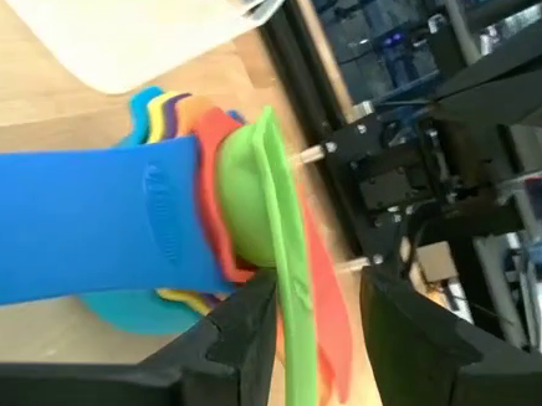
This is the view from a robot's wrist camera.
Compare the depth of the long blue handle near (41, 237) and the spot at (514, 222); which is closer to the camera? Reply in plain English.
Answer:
Should be the long blue handle near (41, 237).
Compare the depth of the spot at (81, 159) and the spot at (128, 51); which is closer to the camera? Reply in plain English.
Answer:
Should be the spot at (81, 159).
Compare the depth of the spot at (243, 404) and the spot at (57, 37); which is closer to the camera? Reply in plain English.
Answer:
Should be the spot at (243, 404).
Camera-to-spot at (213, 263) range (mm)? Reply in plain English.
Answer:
The spot at (213, 263) sits about 118 mm away.
